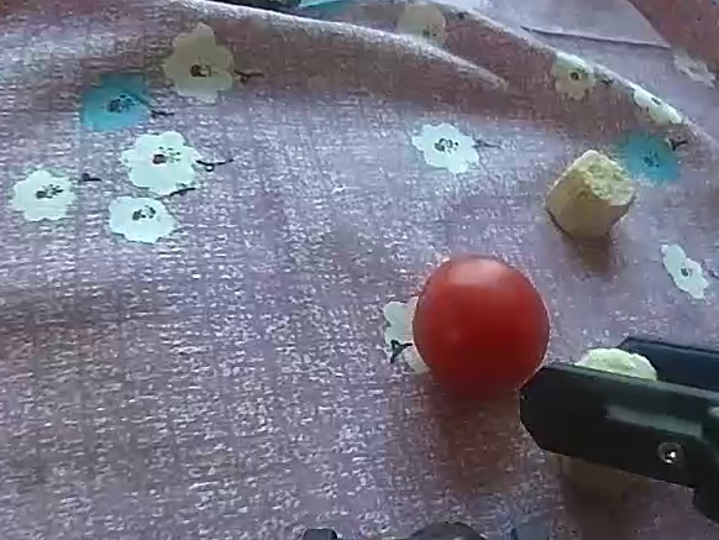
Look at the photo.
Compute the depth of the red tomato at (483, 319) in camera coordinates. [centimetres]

Approx. 17.2 cm.

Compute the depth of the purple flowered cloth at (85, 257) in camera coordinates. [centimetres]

Approx. 17.7 cm.

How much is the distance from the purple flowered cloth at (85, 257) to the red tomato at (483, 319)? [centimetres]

Approx. 10.0 cm.

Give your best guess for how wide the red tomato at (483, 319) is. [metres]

Approx. 0.032 m.

